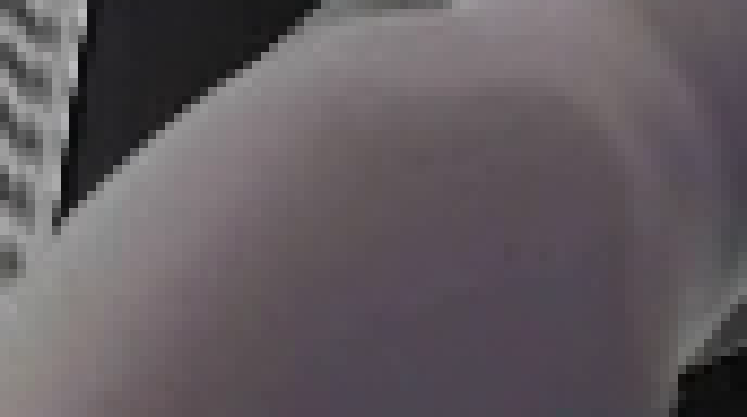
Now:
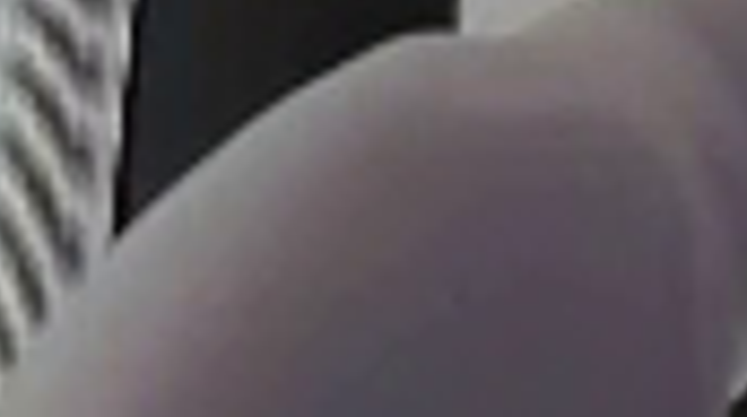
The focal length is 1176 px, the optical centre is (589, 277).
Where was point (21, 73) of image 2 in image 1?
out of view
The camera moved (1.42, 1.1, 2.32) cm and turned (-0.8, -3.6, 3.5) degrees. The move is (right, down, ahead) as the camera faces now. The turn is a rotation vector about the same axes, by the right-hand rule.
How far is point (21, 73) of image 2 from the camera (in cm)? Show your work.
Match in image 1: out of view, so can't triangulate
Depth ≈ 140.3 cm
